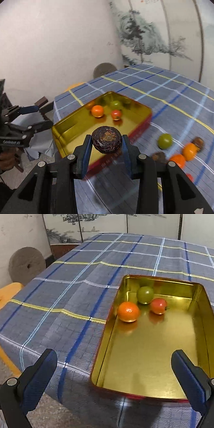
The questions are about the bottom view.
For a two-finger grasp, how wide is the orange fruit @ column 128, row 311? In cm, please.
around 4.1 cm
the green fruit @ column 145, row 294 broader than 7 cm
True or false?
false
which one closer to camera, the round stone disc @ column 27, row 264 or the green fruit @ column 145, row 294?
the green fruit
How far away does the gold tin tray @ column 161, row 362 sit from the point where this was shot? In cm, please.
around 21.7 cm
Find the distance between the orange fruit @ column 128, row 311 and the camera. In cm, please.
around 26.1 cm
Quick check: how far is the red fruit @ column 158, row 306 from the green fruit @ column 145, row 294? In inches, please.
around 1.5 in
